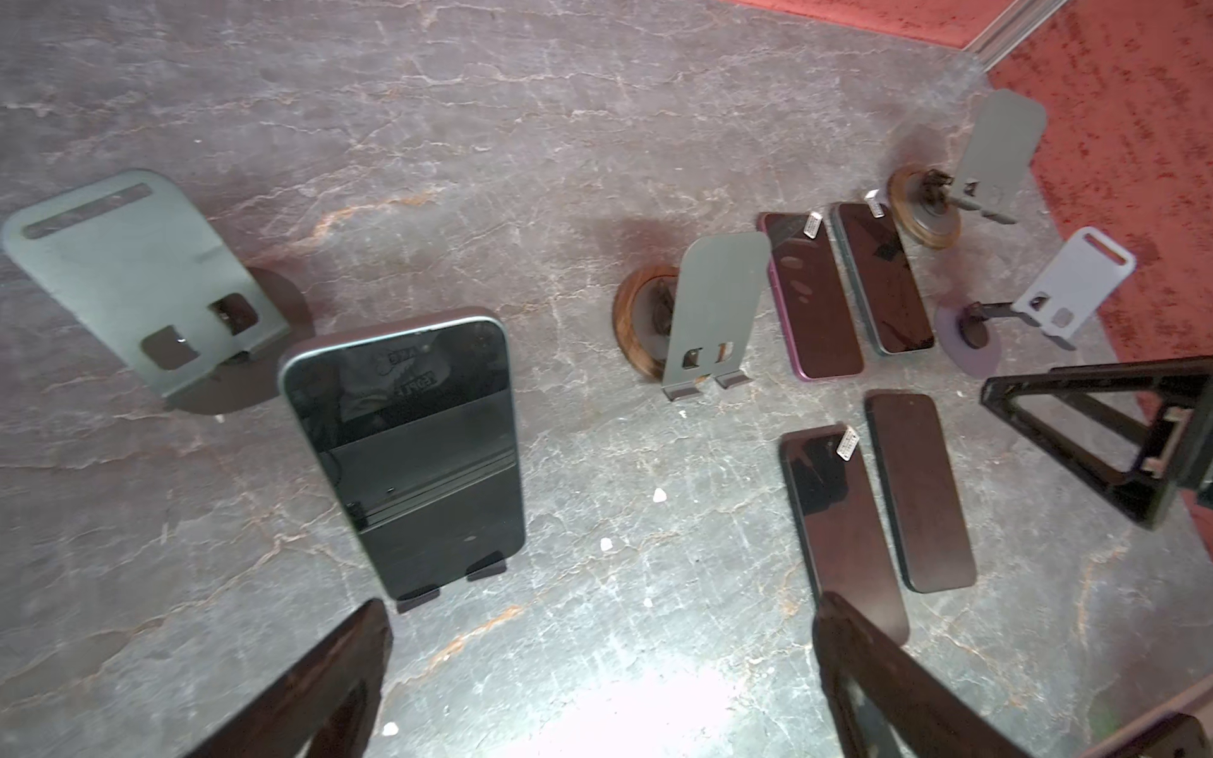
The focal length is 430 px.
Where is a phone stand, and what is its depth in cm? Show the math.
Location: (697, 333)
Edges: (616, 335), (757, 303)
Size in the image = sqrt((757 - 616)^2 + (335 - 303)^2) = 145 px
Real size: about 9.9 cm
Depth = focal length * real size / size in the image = 430 * 9.9 / 145 = 29.4 cm
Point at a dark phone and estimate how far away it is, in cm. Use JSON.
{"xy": [831, 498], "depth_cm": 32.7}
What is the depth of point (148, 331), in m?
0.187
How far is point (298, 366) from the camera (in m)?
0.126
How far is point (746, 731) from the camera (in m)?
0.270
